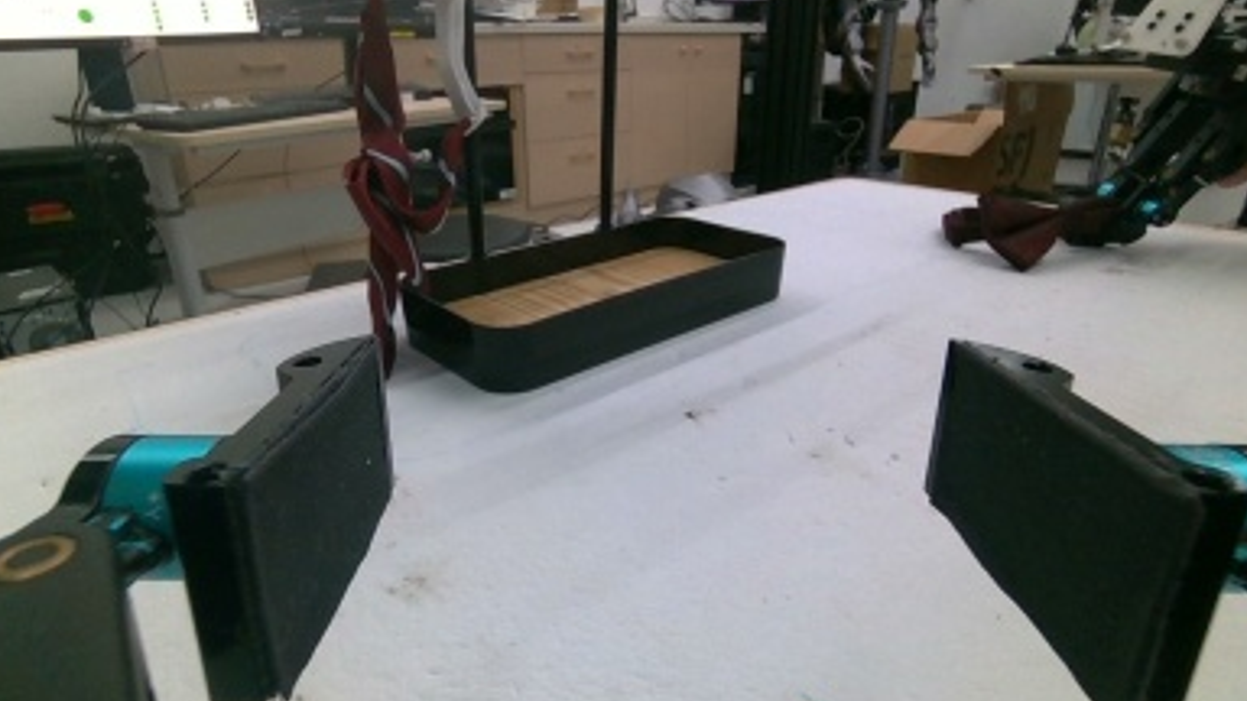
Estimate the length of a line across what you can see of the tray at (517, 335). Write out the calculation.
Actual span ≈ 20.0 cm
Edges: (414, 344), (781, 261)
Span in pixels = √((781 − 414)² + (344 − 261)²) = 376 px
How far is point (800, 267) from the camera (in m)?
0.458
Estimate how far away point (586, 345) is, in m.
0.313
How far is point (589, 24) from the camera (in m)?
2.880
